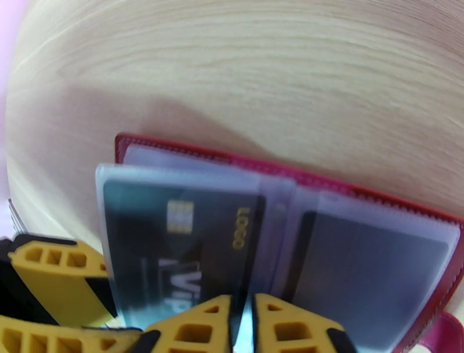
**Is the gripper to the left of the card holder at (348, 237) in the image? (yes/no)**
yes

**What is the lateral distance, with direction, from the gripper tips to the dark credit card at (182, 243) in millimeters? A rough figure will do.**
I'd say 21 mm left.

**Along the tool's up/down axis, how far is the card holder at (348, 237) from the gripper's pointing line in millimeters? A rough figure will do.**
Looks like 38 mm up.

